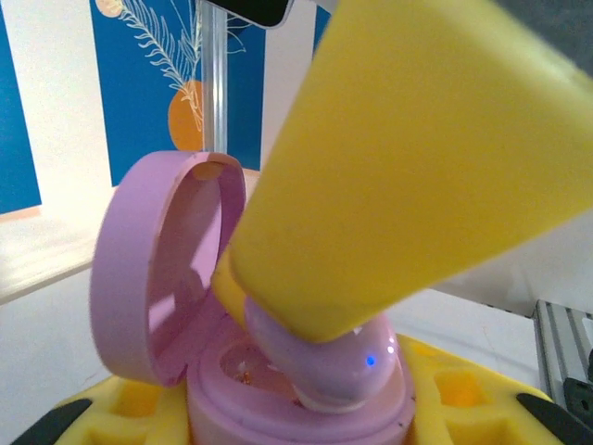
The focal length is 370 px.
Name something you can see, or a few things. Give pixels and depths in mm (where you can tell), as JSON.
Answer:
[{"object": "lilac-pink earbud", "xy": [347, 362], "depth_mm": 51}, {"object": "lilac charging case", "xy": [222, 408], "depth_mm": 50}, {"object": "lid", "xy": [153, 269]}]

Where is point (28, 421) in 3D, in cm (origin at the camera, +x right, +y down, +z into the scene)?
(-27.0, 20.1, 36.3)

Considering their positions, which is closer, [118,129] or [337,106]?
[337,106]

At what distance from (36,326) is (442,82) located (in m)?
0.606

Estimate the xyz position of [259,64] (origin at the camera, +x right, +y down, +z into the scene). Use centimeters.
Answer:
(-8.0, -33.4, 77.7)

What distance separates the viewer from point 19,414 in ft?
1.210

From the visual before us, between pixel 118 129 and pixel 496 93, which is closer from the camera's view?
pixel 496 93

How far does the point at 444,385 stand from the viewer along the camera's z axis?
2.75 inches

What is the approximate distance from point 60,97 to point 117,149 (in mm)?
128

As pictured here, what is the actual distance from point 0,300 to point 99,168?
254mm

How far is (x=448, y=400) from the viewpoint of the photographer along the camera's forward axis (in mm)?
70

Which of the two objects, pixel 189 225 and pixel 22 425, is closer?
pixel 189 225

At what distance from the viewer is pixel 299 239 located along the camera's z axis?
0.038m

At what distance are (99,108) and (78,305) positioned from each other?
326 millimetres

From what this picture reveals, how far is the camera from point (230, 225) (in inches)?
3.48

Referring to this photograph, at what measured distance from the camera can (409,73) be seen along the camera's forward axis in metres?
0.030

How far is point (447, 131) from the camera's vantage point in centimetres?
3.0

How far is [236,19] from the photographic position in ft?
2.527
